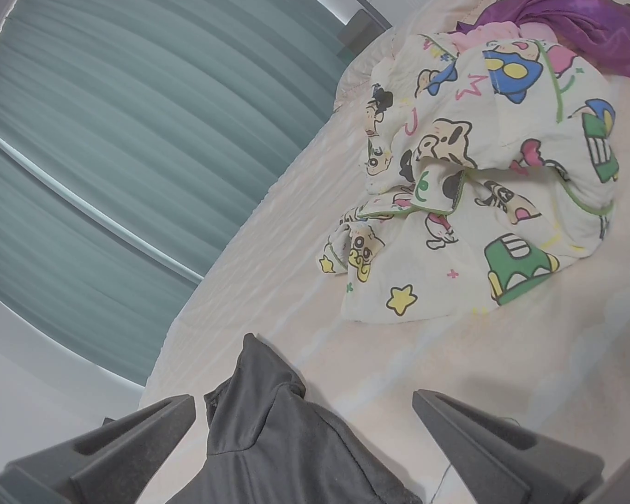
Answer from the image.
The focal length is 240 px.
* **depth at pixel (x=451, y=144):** 14 cm
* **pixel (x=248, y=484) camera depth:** 16 cm
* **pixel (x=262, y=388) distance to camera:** 23 cm
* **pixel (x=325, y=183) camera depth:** 50 cm
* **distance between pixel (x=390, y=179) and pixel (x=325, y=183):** 29 cm
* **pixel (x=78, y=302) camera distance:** 134 cm
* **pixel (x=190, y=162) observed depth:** 124 cm
